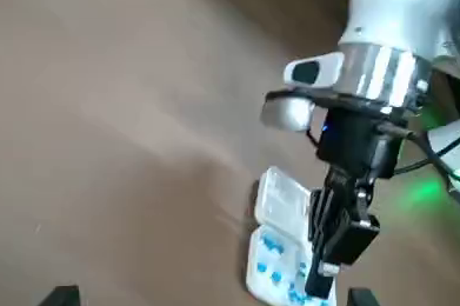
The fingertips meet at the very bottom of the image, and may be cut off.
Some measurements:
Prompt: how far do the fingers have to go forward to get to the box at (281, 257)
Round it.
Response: Approximately 28 centimetres.

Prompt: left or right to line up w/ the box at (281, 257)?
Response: I'd say right.

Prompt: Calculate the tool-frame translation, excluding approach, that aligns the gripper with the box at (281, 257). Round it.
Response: It's 4 centimetres right and 9 centimetres down in the gripper's frame.

